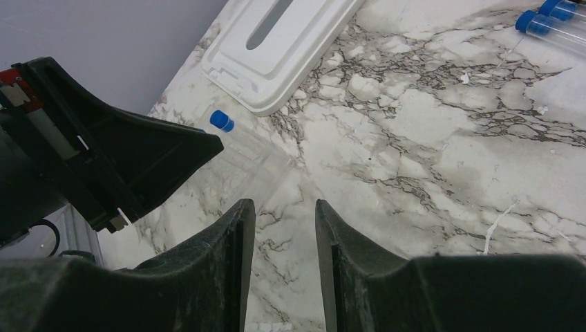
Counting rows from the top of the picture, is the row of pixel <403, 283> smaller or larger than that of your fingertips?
Larger.
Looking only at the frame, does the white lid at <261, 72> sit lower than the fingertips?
No.
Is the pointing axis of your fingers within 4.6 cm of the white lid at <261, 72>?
No.
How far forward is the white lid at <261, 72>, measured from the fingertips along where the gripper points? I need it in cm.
23
